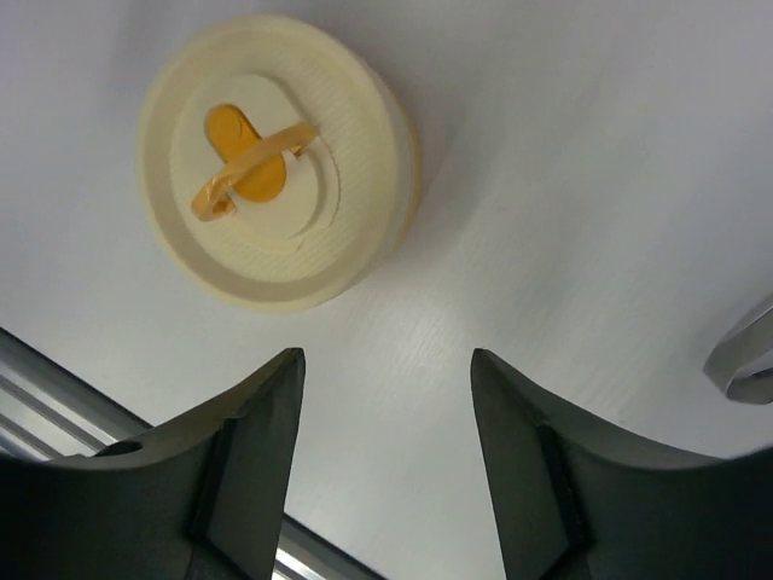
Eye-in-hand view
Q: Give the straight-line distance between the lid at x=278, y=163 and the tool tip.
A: Looks like 3.4 in.
